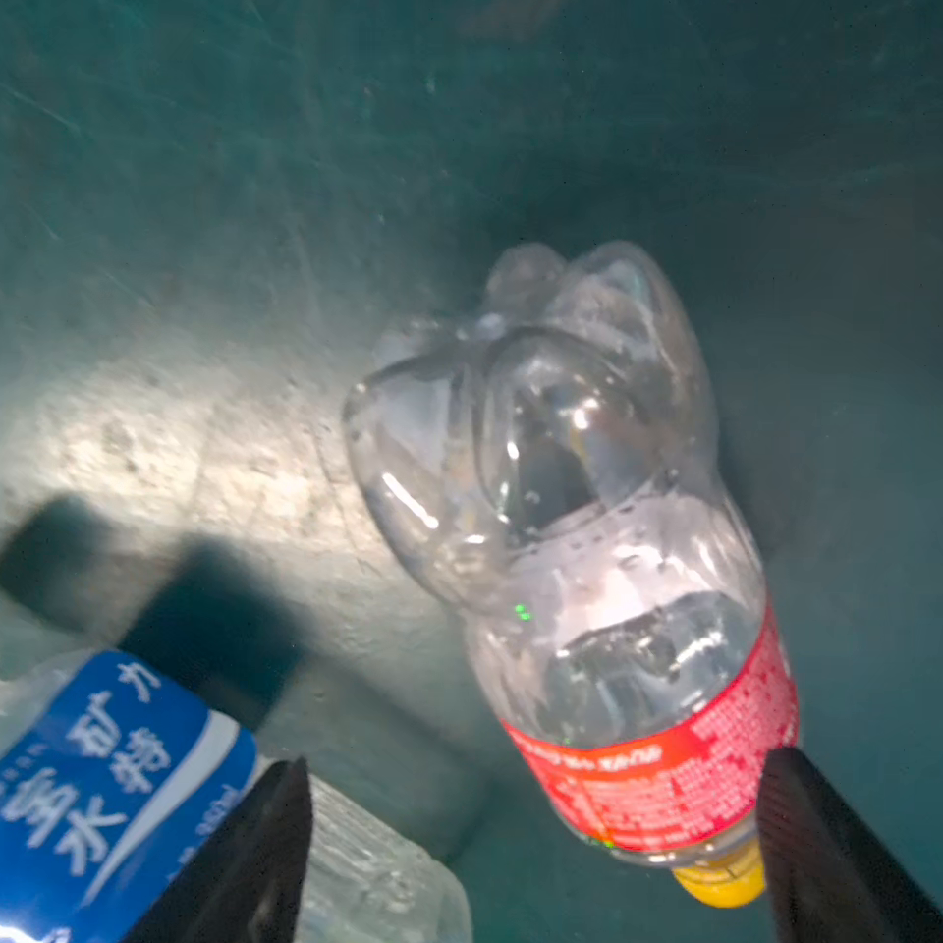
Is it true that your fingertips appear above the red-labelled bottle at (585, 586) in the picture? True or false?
False
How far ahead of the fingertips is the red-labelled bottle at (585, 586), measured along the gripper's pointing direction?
0.9 inches
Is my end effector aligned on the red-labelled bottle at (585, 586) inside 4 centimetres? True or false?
True
